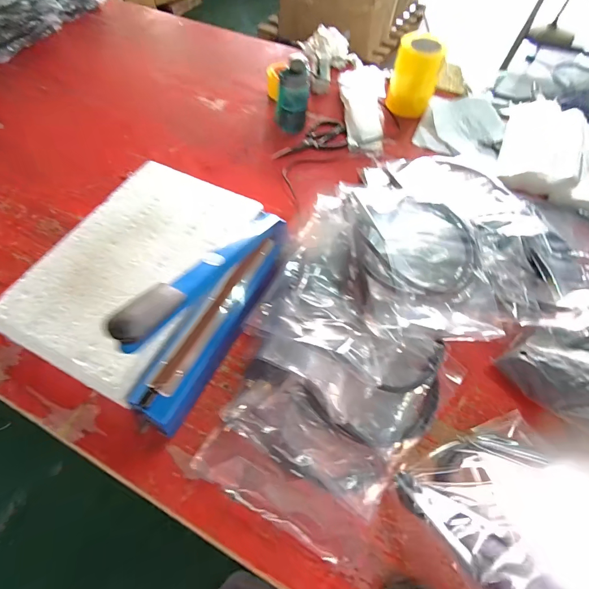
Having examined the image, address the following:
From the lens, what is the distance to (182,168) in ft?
2.542

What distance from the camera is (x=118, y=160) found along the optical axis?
76.1 cm

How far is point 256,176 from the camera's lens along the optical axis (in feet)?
2.571

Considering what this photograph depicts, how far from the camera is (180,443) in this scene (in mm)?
512

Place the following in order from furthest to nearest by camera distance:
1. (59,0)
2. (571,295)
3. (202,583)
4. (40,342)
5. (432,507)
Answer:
(202,583) > (59,0) > (571,295) > (40,342) > (432,507)

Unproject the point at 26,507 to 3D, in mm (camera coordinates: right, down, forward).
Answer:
(-806, 635, 1039)

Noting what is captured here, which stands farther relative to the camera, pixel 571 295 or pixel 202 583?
pixel 202 583

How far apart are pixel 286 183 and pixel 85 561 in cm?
123.8

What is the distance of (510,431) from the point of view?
56.2 centimetres

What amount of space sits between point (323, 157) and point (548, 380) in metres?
0.613

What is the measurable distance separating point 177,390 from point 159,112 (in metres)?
0.753

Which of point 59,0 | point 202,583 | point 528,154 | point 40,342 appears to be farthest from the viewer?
point 202,583

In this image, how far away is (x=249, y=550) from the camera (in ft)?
1.557

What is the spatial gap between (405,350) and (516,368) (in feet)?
0.590

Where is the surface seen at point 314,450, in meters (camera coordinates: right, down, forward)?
(0.026, 0.222, 0.510)

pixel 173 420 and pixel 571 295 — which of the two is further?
pixel 571 295

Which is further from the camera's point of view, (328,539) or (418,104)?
(418,104)

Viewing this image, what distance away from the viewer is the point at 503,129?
87.7 cm

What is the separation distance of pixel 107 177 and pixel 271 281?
1.539ft

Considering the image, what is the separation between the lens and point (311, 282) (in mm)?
581

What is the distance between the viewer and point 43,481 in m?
1.079

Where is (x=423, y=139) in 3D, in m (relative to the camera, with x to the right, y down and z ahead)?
(0.332, -0.405, 0.879)

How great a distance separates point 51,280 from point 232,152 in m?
0.494
